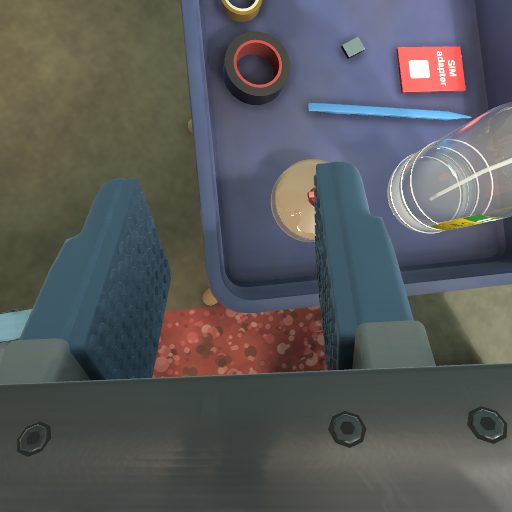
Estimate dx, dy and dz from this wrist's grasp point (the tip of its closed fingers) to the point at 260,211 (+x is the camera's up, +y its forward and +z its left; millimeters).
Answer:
(27, 241, -9)

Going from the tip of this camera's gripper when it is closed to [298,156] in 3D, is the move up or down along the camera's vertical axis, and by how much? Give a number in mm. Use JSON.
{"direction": "up", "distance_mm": 73}

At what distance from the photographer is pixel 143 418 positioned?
2.55 inches

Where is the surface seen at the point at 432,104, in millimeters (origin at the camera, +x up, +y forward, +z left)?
(133, 405, -155)

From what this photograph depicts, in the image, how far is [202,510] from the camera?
0.182 feet

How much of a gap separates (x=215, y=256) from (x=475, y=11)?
33.3 centimetres

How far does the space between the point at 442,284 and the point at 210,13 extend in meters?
0.28

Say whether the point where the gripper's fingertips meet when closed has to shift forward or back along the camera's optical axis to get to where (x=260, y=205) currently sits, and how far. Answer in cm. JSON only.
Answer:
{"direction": "forward", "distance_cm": 24.2}

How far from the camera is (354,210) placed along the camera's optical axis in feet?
0.33

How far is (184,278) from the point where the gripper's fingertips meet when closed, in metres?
0.69

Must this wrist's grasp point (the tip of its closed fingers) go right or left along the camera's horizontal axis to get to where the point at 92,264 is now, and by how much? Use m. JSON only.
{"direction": "left", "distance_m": 0.029}

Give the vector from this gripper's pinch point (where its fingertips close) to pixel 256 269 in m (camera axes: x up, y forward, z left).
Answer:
(-0.020, 0.237, -0.006)

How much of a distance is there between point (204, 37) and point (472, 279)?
281mm

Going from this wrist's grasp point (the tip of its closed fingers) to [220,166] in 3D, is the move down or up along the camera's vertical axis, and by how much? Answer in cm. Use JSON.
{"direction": "up", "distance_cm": 6.3}

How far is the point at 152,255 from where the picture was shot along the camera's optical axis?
125 millimetres

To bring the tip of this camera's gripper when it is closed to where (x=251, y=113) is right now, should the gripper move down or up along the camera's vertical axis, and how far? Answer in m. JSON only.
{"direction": "up", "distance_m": 0.108}

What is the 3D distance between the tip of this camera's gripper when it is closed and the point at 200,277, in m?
0.69

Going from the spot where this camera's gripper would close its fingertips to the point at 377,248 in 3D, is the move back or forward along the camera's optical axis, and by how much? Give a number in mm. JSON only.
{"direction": "back", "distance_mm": 39}

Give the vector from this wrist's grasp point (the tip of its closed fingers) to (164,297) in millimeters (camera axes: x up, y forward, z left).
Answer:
(-21, 4, 21)

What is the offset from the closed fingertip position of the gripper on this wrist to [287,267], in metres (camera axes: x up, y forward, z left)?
(-0.018, 0.242, -0.031)
